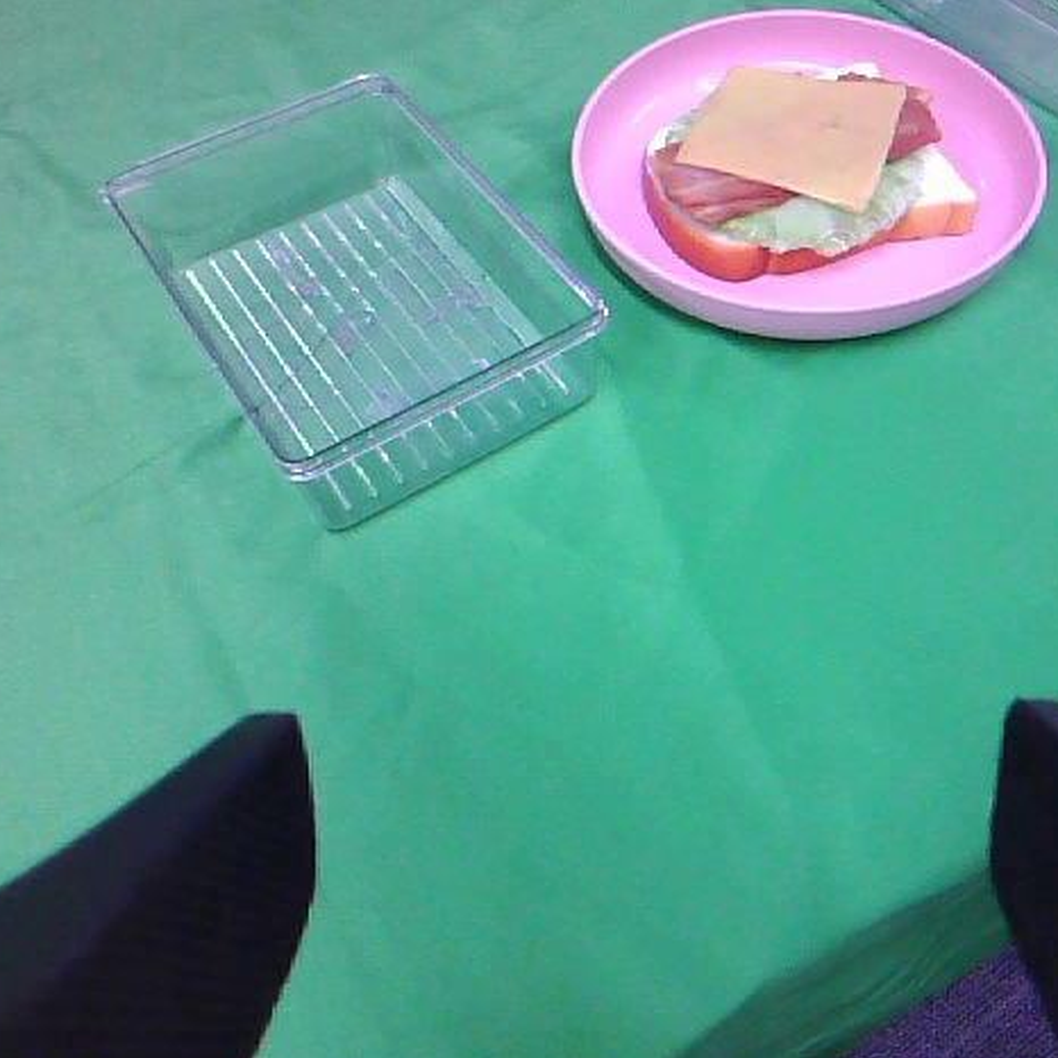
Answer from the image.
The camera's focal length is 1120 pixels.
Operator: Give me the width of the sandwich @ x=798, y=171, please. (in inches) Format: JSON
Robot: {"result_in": 5.3}
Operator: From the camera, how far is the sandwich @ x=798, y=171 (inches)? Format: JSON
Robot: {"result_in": 19.4}
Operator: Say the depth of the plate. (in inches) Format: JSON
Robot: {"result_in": 19.3}
